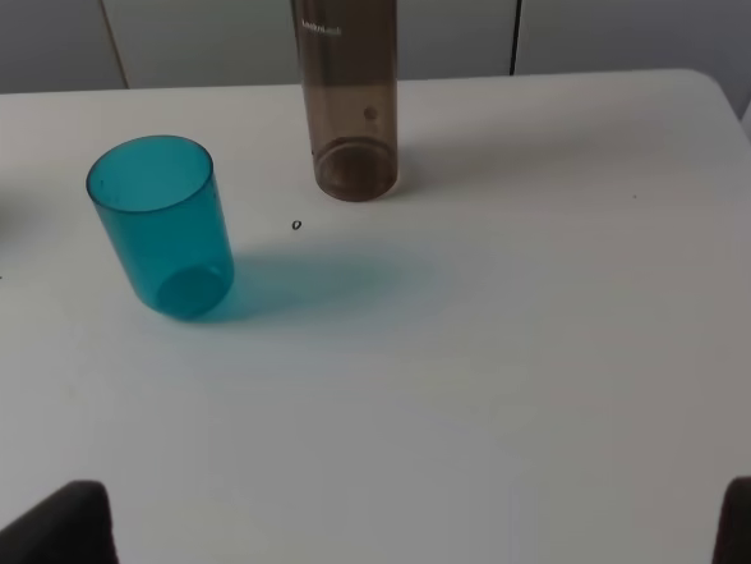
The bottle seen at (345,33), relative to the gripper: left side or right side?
left
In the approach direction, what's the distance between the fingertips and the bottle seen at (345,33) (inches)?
15.7
